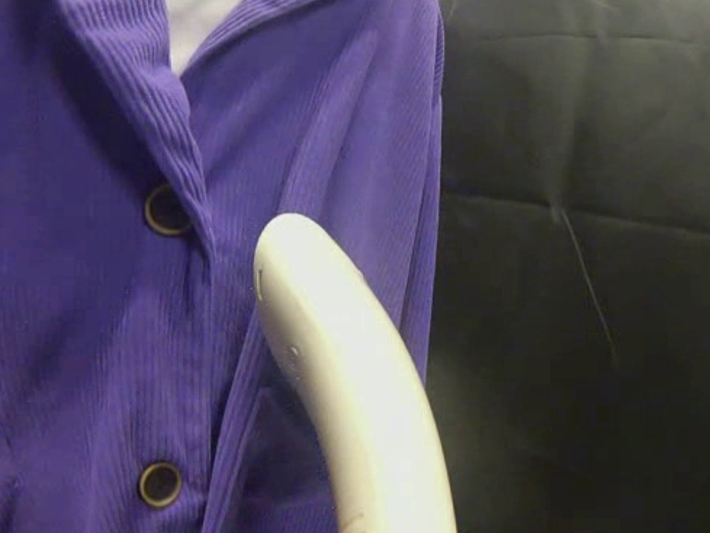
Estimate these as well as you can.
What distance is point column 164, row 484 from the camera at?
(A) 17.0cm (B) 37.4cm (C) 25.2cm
A

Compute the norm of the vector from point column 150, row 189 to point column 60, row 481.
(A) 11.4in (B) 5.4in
B

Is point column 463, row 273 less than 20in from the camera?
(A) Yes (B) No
B

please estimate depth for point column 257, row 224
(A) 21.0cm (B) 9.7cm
A

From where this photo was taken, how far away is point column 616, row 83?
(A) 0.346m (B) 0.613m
B

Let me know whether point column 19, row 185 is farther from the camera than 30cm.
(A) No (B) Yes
A

